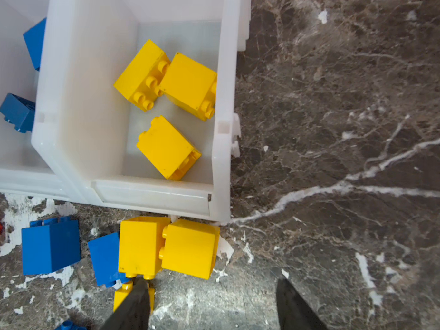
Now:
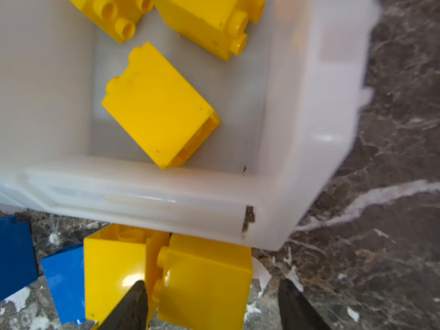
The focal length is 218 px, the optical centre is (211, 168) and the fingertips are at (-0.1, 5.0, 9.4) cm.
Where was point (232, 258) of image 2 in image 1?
[204, 229]
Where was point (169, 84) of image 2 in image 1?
[171, 136]
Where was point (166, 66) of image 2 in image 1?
[169, 126]
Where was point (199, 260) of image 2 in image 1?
[186, 230]
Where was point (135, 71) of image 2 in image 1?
[154, 129]
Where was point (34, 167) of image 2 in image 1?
[99, 178]
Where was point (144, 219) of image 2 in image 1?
[156, 207]
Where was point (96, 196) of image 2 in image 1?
[130, 194]
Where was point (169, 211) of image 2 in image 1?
[170, 201]
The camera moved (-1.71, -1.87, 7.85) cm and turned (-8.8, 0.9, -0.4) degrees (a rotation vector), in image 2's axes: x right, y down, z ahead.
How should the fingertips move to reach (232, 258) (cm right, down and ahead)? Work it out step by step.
Match in image 1: (204, 229)
Lens distortion: small
Without the rotation = (204, 229) rotated by (8.8, -0.9, 0.4) degrees = (201, 194)
Shift in y = 194 - 258 = -64 px
Pixels from centre = 194 - 168 = 26 px
Depth = (focal length * move down - pixels from centre * move ahead) / shift = (218 * (-1.87) - 26 * 7.85) / (-64) = (-407.66 - 204.1) / (-64) = -611.76 / (-64) = 9.6 cm
Right of the camera: about 0.9 cm
Down from the camera: about 3.7 cm
From the fingertips = (right, down, depth) - fingertips = (0.9, 3.7, 9.6) - (-0.1, 5.0, 9.4) = (1.0, -1.3, 0.2) cm
Between the fingers? maybe
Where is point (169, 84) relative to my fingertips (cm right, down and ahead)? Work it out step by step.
Match in image 1: (171, 136)
Lens distortion: small
Without the rotation = (171, 136) rotated by (8.8, -0.9, 0.4) degrees = (166, 100)
Shift in y = 100 - 84 = 16 px
Pixels from centre = 100 - 168 = -68 px
Depth = (focal length * move down - pixels from centre * move ahead) / shift = (218 * (-1.87) - (-68) * 7.85) / 16 = (-407.66 - (-533.8)) / 16 = 126.14 / 16 = 7.9 cm
Right of the camera: about -1.5 cm
Down from the camera: about -2.8 cm
From the fingertips = (right, down, depth) - fingertips = (-1.5, -2.8, 7.9) - (-0.1, 5.0, 9.4) = (-1.4, -7.8, -1.5) cm
Between the fingers? no
